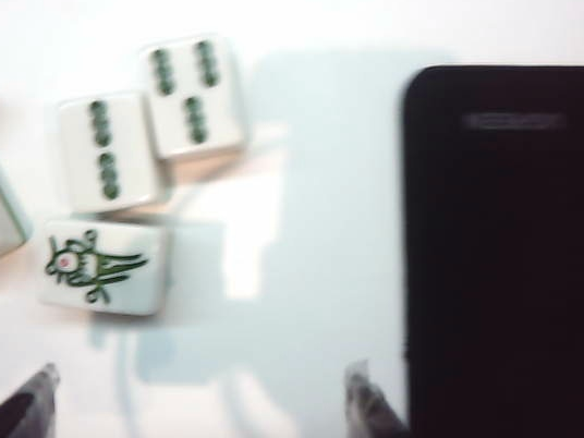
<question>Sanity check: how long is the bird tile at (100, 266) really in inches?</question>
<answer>1.8in</answer>
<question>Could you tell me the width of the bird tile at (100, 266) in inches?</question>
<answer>1.3in</answer>
